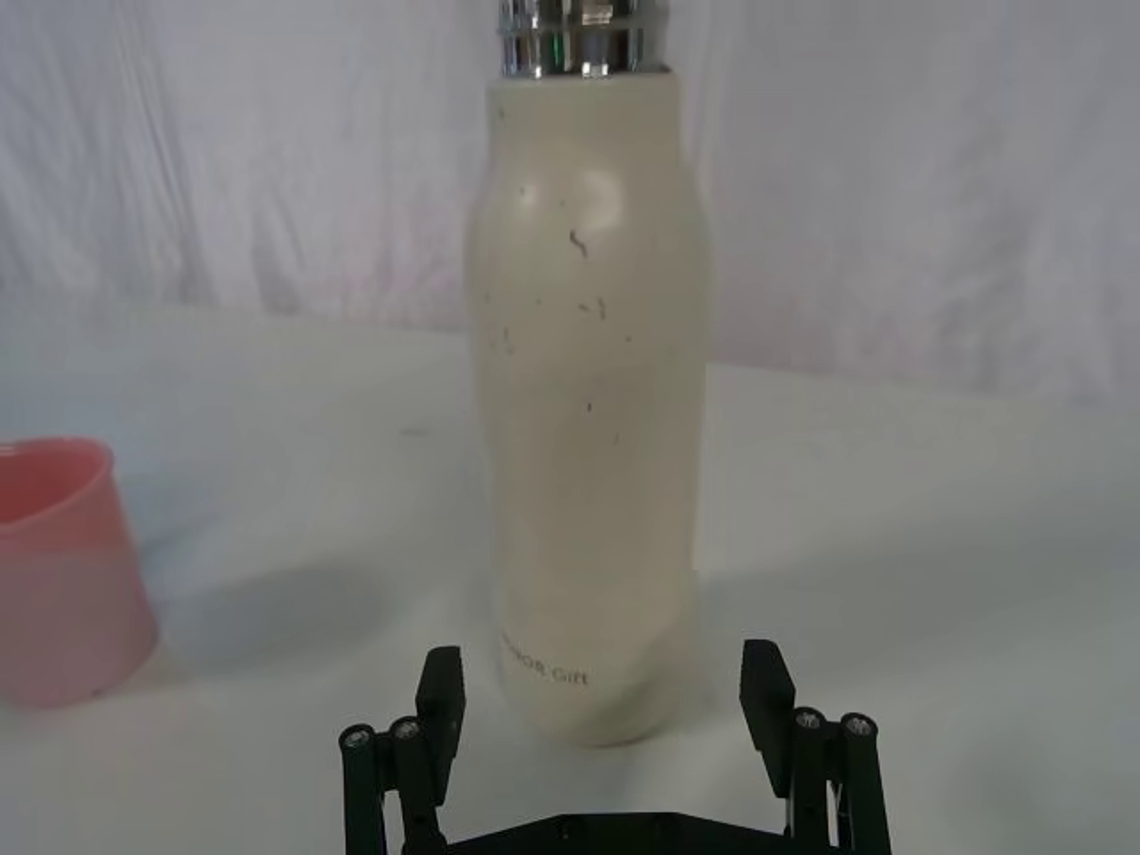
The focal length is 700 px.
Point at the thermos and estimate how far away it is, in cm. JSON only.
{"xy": [585, 383], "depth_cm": 16.8}
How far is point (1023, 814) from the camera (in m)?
0.212
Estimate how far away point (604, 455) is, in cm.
17.9
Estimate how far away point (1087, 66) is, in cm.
42.8
